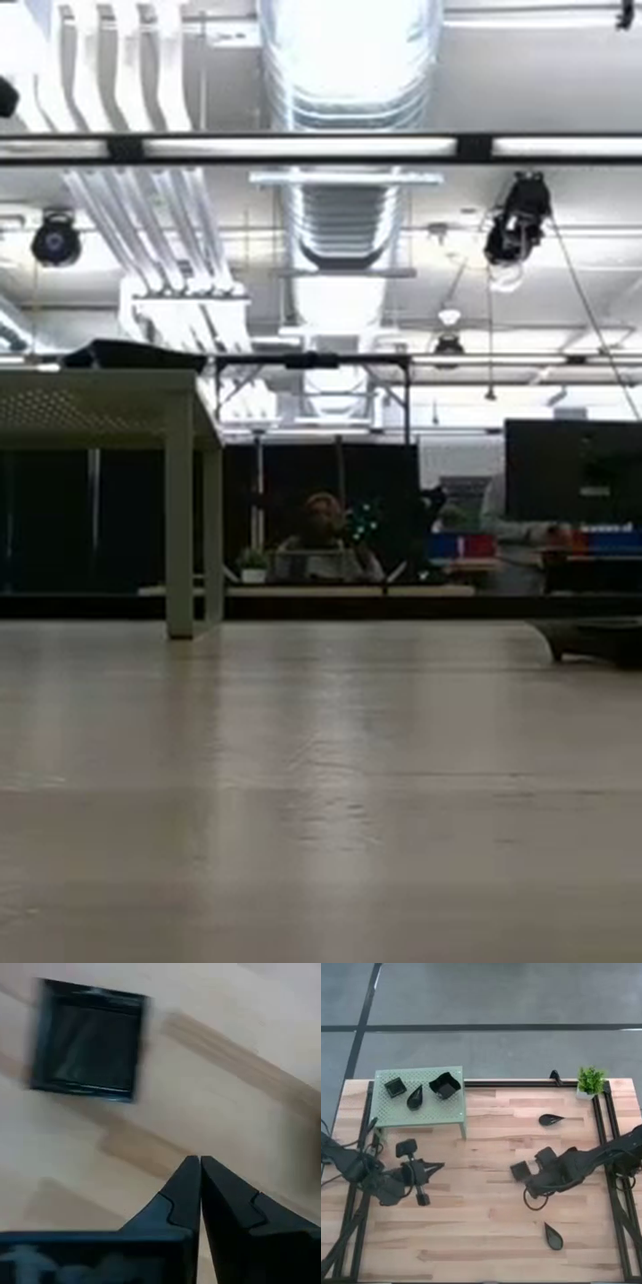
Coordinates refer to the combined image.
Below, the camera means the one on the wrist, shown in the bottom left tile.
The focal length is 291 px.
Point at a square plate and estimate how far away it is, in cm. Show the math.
Position in the image: (88, 1039)
Endpoints: (81, 1095), (94, 987)
Apparent size = sqrt((94 - 81)^2 + (1095 - 987)^2) = 109 px
Real size: about 6.1 cm
Depth = focal length * real size / apparent size = 291 * 6.1 / 109 = 16.3 cm
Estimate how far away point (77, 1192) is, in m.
0.179
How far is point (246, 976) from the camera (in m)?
0.178
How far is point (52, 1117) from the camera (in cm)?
17.5
